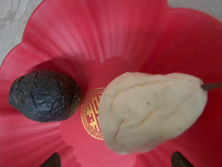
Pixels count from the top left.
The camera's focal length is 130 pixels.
Q1. Align with the beige pear seen at (x=150, y=111): left or right? Tell me briefly.
A1. Right, I think.

Q2. How would the gripper need to translate, in its own coordinates, for its tips to touch the dark avocado seen at (x=45, y=95)? Tell me briefly.
A2. 70 mm left, 17 mm up and 57 mm forward in the hand's frame.

Q3. Relative to my gripper, is the round gold emblem seen at (x=91, y=113) on the left or the right? Tell me briefly.
A3. Left, no doubt.

Q4. Given the gripper's current pointing direction, how far ahead of the fingertips is the round gold emblem seen at (x=91, y=113)? Tell me briefly.
A4. 76 mm ahead.

Q5. Vertically, in the tool's frame, how far is it from the tool tip's line to the beige pear seen at (x=150, y=111)? Tell me briefly.
A5. Move 33 mm up.

